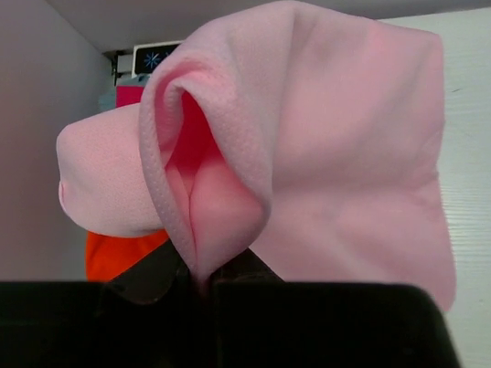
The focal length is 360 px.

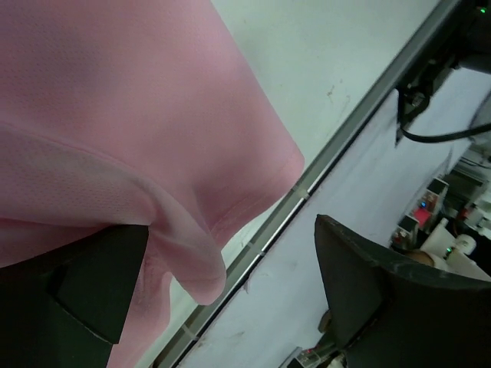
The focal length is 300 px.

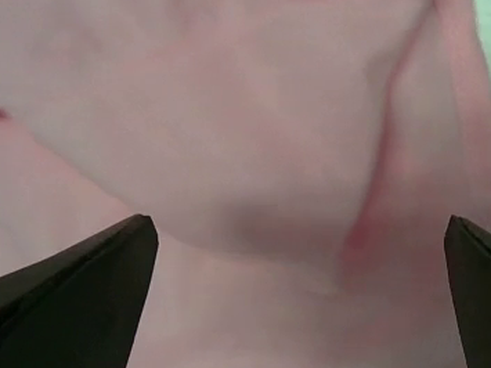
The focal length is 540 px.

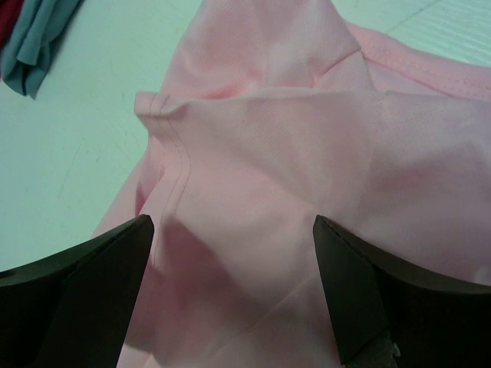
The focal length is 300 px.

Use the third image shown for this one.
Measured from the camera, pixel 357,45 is 206 millimeters away.
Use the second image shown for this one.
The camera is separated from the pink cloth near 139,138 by 126 millimeters.
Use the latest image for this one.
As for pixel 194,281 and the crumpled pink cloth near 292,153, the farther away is pixel 194,281.
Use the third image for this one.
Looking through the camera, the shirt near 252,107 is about 220 millimeters away.
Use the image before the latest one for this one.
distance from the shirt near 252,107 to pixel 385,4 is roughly 66 millimeters
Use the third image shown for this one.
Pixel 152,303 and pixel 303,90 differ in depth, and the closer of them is pixel 303,90.
